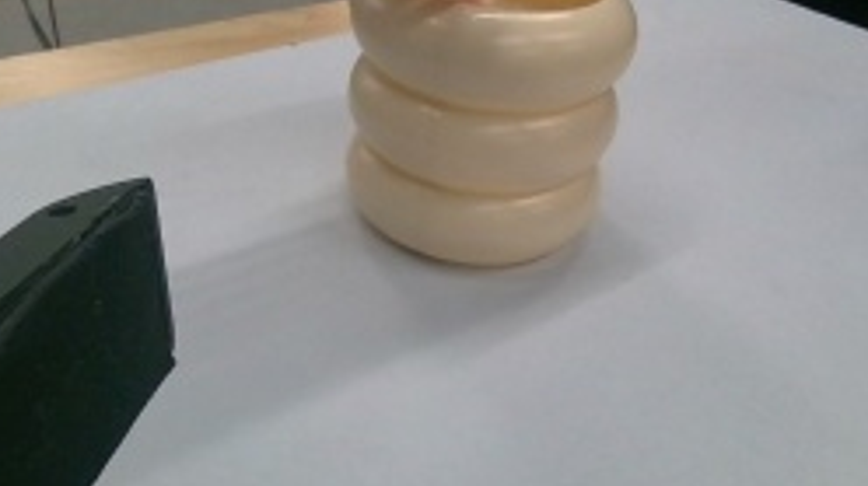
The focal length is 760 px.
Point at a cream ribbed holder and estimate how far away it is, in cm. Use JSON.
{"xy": [484, 75], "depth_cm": 24.1}
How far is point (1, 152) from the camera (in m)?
0.327
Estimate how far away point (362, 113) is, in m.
0.276
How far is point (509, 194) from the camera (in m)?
0.270
